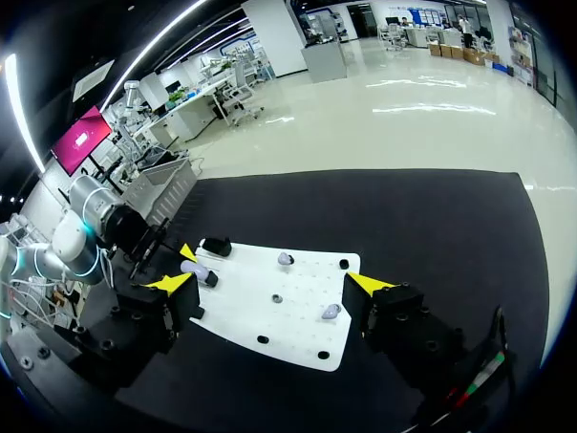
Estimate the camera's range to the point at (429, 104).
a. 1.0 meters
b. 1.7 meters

b.

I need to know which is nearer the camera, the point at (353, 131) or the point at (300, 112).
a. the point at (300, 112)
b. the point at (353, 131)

b.

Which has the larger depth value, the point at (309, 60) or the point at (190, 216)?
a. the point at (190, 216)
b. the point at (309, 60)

b.

